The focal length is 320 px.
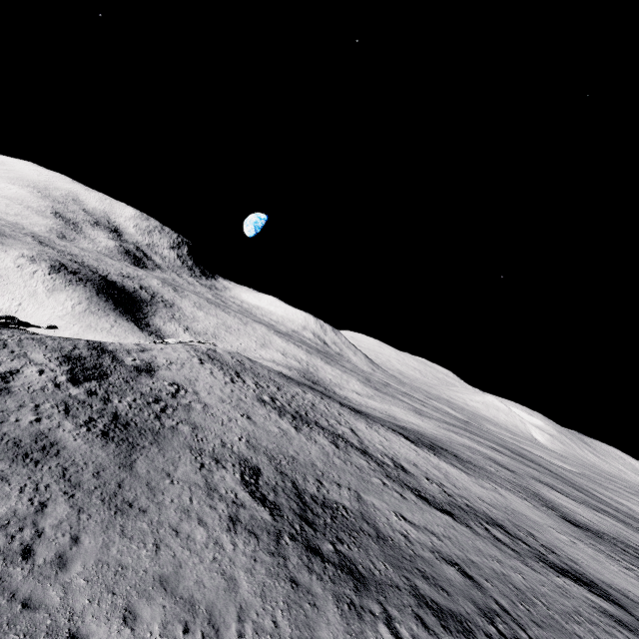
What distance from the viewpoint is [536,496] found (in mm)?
43594

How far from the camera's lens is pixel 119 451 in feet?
44.5

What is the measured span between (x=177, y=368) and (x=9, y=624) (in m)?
23.7

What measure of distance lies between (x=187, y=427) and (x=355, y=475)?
39.4ft

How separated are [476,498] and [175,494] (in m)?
28.7

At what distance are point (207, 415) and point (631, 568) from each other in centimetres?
3957

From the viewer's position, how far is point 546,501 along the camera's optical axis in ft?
142

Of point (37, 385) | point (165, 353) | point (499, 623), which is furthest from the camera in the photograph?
point (165, 353)

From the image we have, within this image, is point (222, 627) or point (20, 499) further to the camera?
point (20, 499)

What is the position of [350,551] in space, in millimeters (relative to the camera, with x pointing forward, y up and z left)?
(12992, -9440, -1279)

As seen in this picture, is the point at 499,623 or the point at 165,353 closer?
the point at 499,623

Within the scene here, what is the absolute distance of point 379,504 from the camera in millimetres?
19234

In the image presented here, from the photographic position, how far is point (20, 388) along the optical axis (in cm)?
1498

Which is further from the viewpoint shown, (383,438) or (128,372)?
(383,438)

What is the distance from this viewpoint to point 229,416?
2298 cm

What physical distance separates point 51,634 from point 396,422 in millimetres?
72250

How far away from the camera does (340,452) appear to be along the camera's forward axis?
26.0 m

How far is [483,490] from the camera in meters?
34.1

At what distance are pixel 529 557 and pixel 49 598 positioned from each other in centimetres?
2598

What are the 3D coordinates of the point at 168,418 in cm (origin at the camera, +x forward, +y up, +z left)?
(1853, -576, 877)

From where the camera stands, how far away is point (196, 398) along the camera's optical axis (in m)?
23.6

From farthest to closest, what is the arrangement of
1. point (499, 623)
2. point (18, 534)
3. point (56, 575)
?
1. point (499, 623)
2. point (18, 534)
3. point (56, 575)

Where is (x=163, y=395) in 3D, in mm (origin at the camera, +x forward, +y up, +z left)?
(21453, -5129, 10492)
